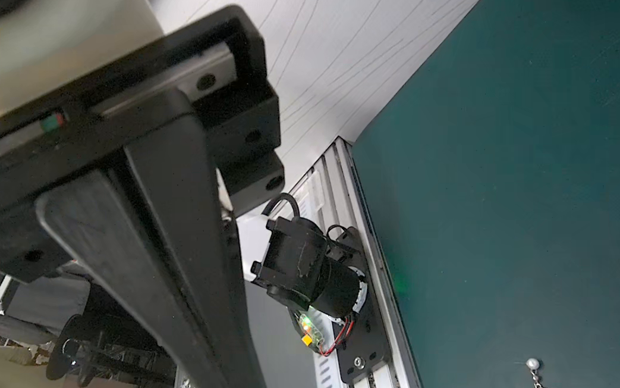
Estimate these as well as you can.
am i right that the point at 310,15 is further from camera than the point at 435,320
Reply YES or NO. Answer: YES
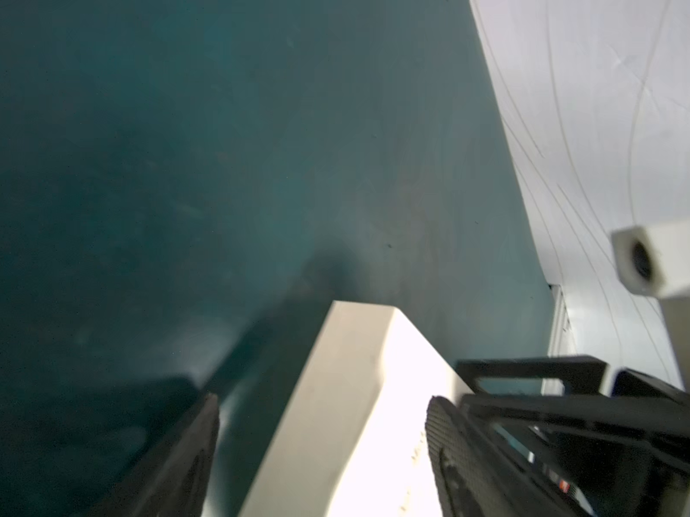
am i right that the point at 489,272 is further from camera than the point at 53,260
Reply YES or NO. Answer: YES
